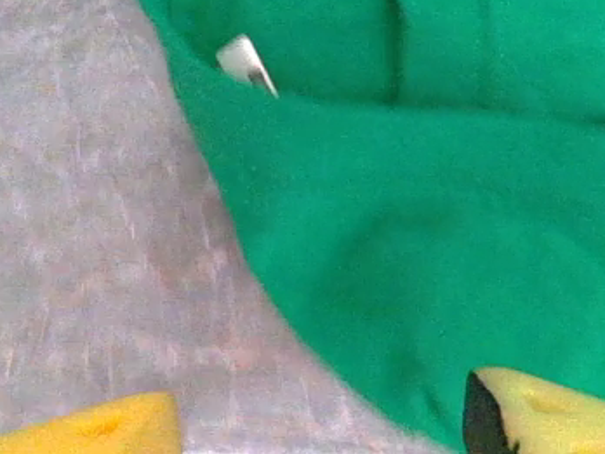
Tell me if the spot at 249,447 is farther away than the small white tag at 245,60. Return a boolean. -> True
i need the depth for the spot at 272,129 -> ~15.5 cm
Between the spot at 433,21 and the spot at 477,432, which is further from where the shot was taken? -> The spot at 433,21
depth from camera for the spot at 539,11 -> ~15.3 cm
